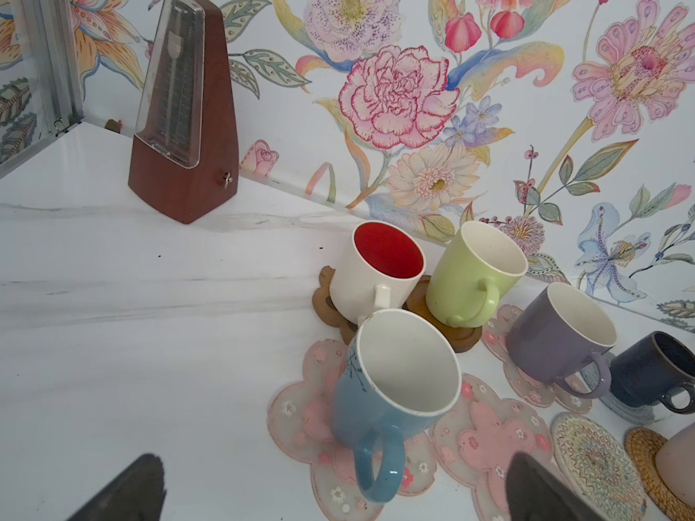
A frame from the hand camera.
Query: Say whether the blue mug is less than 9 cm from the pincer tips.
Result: no
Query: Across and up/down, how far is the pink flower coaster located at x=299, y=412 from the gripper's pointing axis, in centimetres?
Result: left by 2.8, down by 15.4
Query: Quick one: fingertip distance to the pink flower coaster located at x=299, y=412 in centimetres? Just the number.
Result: 22.9
